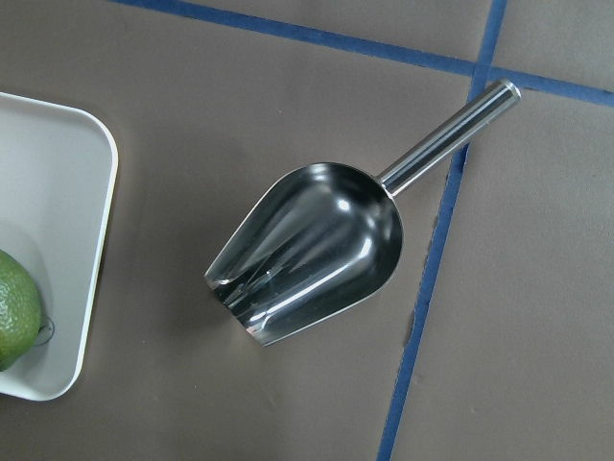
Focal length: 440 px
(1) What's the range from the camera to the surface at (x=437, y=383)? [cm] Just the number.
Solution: 33.7
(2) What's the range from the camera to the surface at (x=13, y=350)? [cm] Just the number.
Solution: 30.6
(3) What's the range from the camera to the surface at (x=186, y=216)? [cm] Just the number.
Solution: 33.3
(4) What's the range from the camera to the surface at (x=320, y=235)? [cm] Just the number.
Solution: 30.0
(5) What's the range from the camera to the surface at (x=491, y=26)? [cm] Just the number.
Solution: 30.9
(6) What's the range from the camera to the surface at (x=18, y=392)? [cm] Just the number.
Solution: 34.5
